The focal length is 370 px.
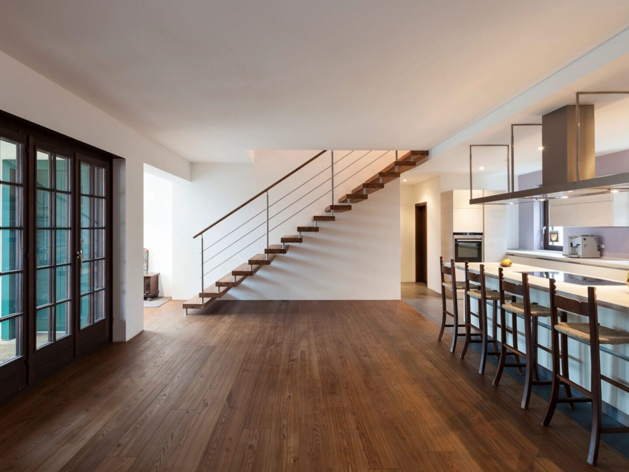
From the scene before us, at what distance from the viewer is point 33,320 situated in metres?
3.23

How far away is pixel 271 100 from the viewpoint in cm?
367

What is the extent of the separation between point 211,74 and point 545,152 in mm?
3245

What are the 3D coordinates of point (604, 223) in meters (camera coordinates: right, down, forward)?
(4.32, -0.19, 5.39)

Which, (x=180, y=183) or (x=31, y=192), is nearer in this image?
(x=31, y=192)

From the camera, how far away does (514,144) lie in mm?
5071

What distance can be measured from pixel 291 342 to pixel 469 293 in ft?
6.99

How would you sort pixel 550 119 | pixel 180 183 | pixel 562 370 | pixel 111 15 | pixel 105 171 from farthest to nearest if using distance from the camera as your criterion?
pixel 180 183 → pixel 105 171 → pixel 550 119 → pixel 562 370 → pixel 111 15

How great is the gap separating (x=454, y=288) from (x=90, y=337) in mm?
4043

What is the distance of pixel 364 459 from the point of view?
7.17 feet

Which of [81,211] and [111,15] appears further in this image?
[81,211]

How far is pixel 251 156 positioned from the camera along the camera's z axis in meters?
6.96

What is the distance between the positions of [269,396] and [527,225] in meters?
6.76

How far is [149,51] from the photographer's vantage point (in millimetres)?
2672

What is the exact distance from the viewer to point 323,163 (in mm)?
7170

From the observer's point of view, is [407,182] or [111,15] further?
[407,182]

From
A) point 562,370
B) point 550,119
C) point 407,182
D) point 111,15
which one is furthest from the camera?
point 407,182

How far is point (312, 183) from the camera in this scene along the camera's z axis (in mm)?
7162

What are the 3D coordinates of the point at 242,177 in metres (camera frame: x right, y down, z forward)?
(-1.40, -1.13, 7.16)

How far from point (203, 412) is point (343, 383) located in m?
1.20

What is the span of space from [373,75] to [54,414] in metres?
3.62

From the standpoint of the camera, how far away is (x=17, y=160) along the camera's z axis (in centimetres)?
308

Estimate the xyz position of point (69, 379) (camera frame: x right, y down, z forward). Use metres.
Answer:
(-2.24, 1.32, 3.42)
